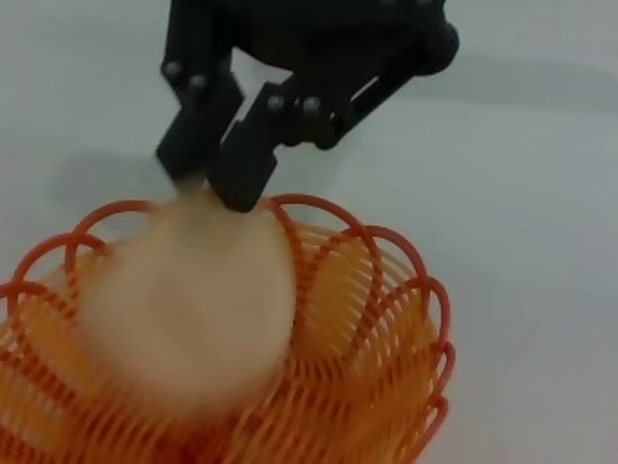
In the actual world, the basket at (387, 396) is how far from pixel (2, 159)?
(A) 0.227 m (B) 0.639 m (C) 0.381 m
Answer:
A
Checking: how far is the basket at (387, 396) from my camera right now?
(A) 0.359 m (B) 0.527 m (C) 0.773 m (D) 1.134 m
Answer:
A
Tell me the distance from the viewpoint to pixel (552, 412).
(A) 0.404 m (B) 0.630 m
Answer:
A
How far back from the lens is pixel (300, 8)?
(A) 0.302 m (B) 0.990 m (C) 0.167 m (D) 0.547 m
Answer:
A
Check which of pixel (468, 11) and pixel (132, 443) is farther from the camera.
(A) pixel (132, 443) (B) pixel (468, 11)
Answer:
B
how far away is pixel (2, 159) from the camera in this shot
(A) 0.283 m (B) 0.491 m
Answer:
B
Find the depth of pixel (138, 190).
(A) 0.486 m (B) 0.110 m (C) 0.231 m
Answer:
A
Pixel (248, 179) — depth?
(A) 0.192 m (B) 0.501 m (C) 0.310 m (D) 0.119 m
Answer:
C
